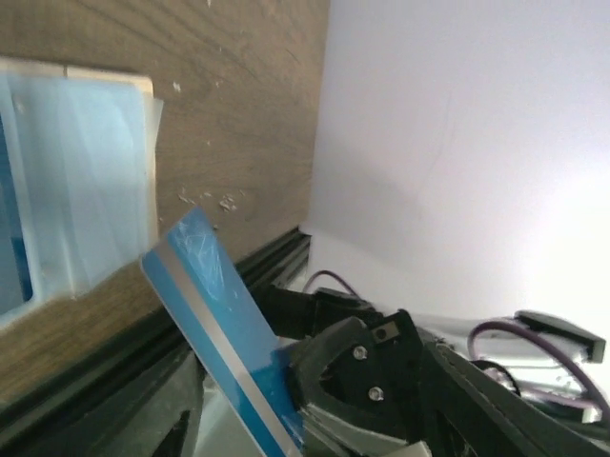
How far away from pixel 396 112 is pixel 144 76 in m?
0.582

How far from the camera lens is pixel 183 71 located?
259 millimetres

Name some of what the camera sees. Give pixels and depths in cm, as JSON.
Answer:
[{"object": "black frame rail", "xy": [124, 352], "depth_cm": 23.9}]

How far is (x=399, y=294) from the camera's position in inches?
30.75

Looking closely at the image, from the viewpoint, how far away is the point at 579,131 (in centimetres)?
65.1

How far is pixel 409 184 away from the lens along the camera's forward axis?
2.412ft

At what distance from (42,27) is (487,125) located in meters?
0.702

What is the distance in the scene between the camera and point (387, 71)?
710 millimetres

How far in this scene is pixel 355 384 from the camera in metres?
0.185

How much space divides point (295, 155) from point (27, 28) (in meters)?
0.447

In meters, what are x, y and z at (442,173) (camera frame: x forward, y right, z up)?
(0.719, 0.258, 0.112)

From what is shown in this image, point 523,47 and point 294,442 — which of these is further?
point 523,47

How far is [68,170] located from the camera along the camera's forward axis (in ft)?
0.550

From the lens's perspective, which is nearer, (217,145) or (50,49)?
(50,49)

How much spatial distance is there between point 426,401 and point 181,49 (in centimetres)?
25.8

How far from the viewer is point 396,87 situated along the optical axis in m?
0.711

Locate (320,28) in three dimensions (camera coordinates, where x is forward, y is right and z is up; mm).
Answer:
(623, 20, 342)

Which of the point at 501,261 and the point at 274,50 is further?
the point at 501,261
